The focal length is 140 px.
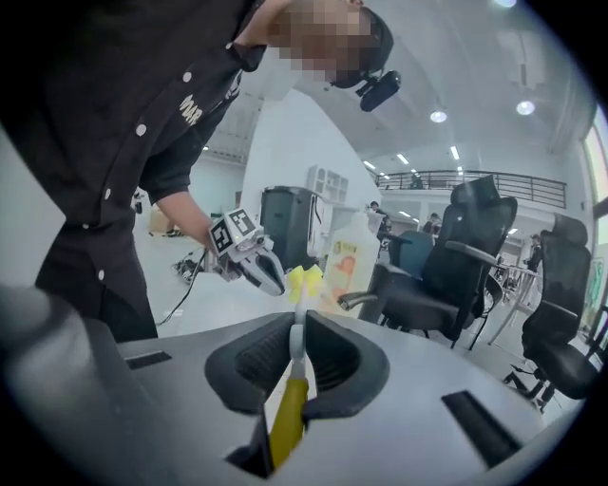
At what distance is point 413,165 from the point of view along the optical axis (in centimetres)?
438.7

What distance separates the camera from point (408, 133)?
144.89 inches

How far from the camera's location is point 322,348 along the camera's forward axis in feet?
0.249

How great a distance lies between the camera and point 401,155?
456.1cm

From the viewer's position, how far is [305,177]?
278.3 cm

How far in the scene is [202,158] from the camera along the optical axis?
8.863 ft

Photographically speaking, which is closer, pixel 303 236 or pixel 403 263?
pixel 403 263

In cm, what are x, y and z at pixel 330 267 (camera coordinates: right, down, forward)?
(5.8, 6.0, 31.0)

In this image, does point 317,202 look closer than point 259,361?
No

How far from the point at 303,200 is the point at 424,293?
4.387ft

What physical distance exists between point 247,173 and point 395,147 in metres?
5.745

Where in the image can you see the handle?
[287, 427]

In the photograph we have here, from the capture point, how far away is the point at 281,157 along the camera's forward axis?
241.9 centimetres

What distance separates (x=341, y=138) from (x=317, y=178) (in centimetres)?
147.6

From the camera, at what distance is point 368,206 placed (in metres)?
3.915

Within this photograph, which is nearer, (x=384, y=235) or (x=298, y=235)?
(x=384, y=235)

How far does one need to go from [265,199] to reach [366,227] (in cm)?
160.2

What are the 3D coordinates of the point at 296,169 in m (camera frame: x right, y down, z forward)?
(-0.137, -1.391, 2.637)
